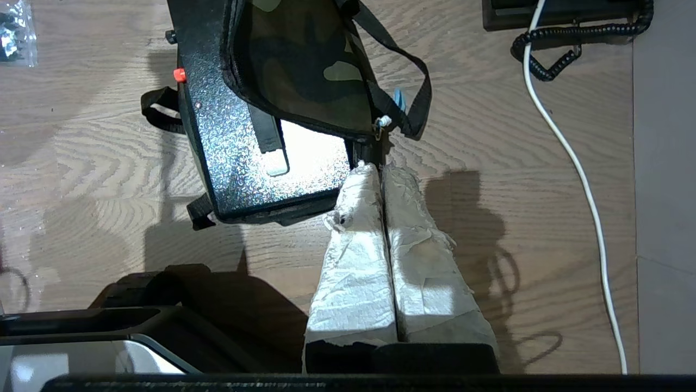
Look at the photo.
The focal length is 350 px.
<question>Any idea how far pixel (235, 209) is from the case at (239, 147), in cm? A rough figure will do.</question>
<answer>7 centimetres</answer>
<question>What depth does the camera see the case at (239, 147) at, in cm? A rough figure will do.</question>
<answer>40 centimetres</answer>
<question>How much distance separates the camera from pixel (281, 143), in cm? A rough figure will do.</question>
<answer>39 centimetres</answer>
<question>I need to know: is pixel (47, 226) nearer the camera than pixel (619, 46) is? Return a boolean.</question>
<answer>false</answer>
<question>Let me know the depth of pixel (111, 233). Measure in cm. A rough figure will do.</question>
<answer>58 centimetres</answer>
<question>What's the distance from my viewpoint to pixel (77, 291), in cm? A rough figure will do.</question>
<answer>59 centimetres</answer>
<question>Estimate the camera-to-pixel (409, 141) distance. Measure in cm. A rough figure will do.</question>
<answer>54 centimetres</answer>
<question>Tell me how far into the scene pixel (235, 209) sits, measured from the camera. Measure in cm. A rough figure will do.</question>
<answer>41 centimetres</answer>
